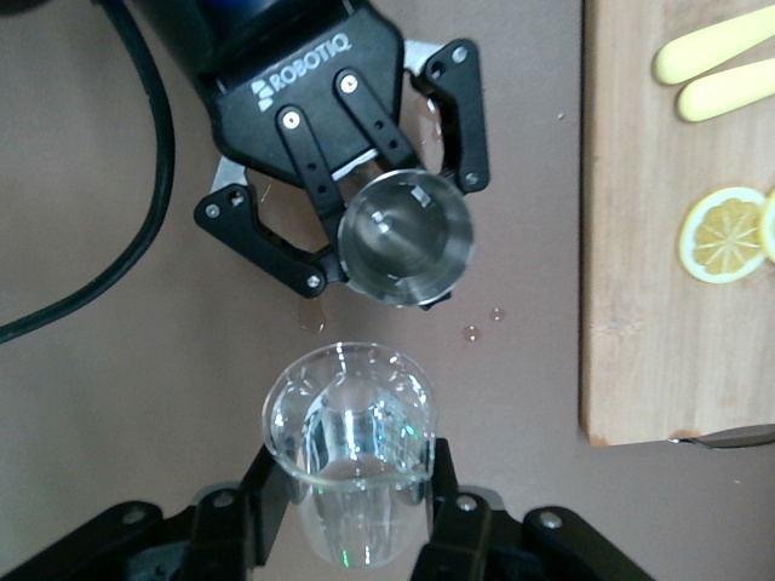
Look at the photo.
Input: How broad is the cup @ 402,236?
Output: I'd estimate 44 millimeters.
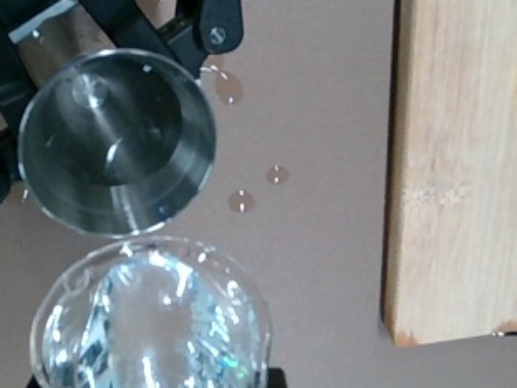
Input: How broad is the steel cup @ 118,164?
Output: I'd estimate 46 millimeters.
